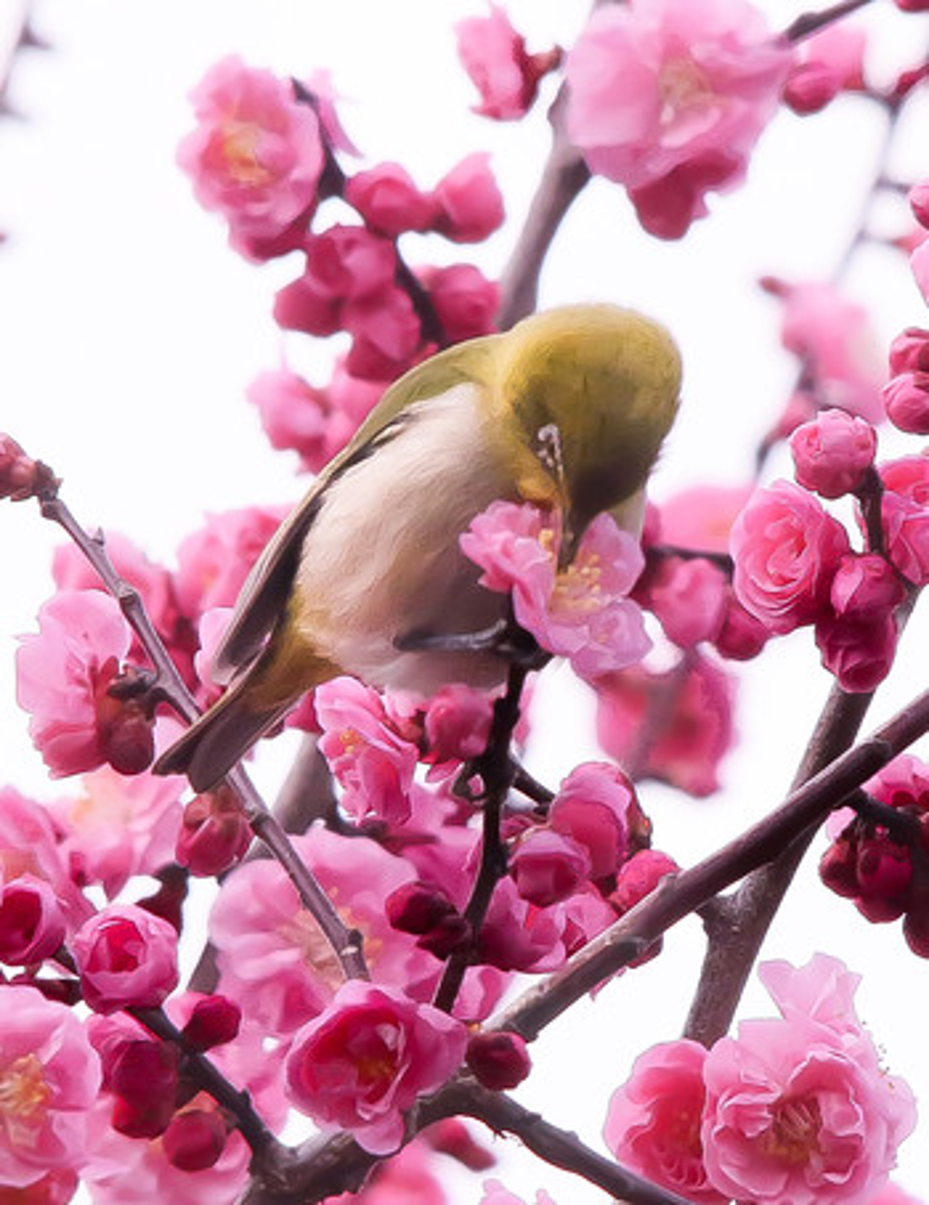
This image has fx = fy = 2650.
Prompt: camera to the small bird at (x=420, y=508) longer than camera to the magenta flower at (x=253, y=152)? (yes/no)
Response: no

Prompt: How far into the scene is the pink blossom at (x=295, y=940), counting from the camera?
Response: The pink blossom at (x=295, y=940) sits about 0.357 metres away.

Prompt: At what distance from the camera does the brown branch at (x=189, y=712) appear?
Response: Estimated at 0.358 metres.

Prompt: Between point (x=622, y=3) and point (x=19, y=946), what's closest to the camera?
Response: Point (x=19, y=946) is closest.

Prompt: Distance from camera to point (x=816, y=383) minus distance to point (x=335, y=577): what is it?
Response: By about 0.093 metres.

